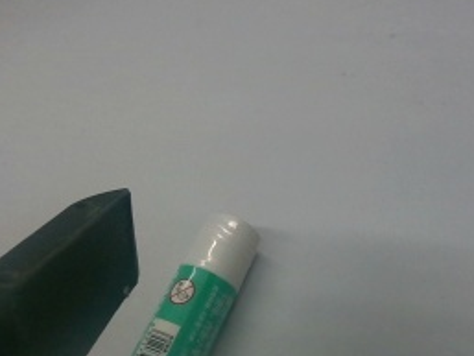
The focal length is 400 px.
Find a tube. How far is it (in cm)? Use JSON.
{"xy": [190, 325], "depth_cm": 14.1}
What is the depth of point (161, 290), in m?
0.174
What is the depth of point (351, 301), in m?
0.163
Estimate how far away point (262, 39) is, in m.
0.281
